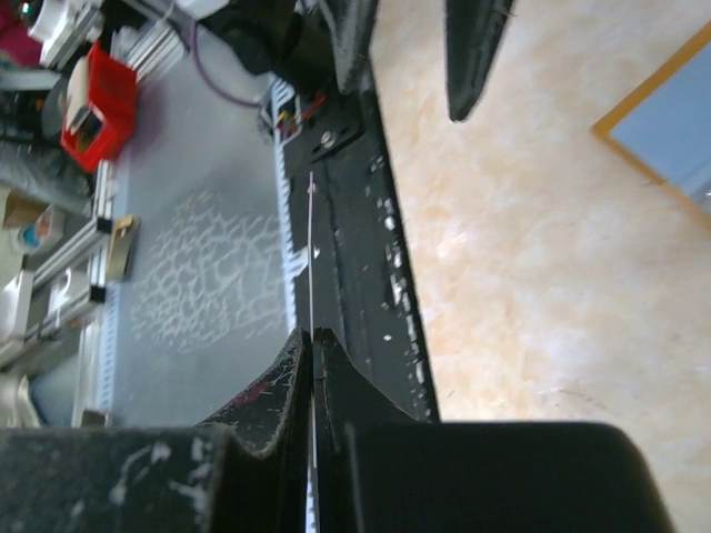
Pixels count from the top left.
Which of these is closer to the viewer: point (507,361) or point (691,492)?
point (691,492)

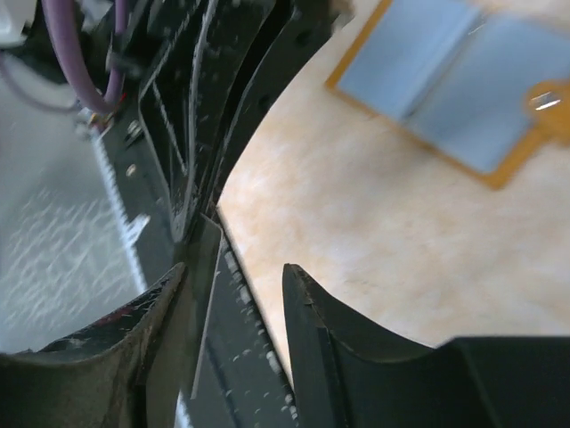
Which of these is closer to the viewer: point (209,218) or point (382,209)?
point (209,218)

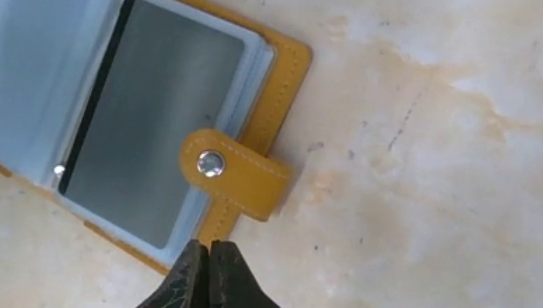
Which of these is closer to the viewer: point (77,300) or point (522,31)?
point (522,31)

